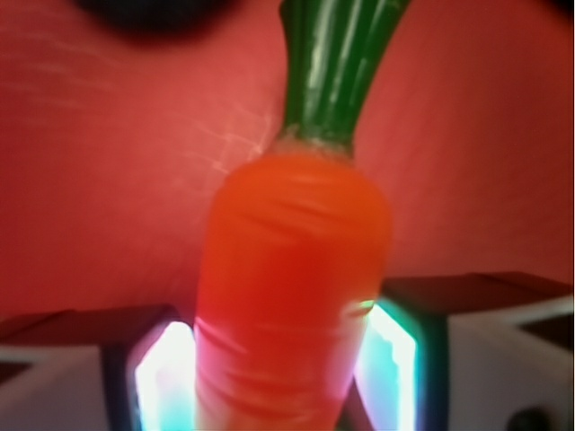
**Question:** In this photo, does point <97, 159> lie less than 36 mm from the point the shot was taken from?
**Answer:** Nope.

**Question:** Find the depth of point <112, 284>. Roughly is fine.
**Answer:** Approximately 90 mm.

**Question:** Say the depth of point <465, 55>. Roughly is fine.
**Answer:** Approximately 90 mm.

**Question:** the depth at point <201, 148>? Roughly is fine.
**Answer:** Approximately 89 mm.

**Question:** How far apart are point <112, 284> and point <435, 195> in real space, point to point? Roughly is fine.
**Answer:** Approximately 105 mm.

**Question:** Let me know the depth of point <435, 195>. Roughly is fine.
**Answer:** Approximately 92 mm.

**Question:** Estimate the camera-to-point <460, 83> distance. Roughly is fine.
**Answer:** Approximately 90 mm.

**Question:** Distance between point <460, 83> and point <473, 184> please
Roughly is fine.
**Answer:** Approximately 33 mm.

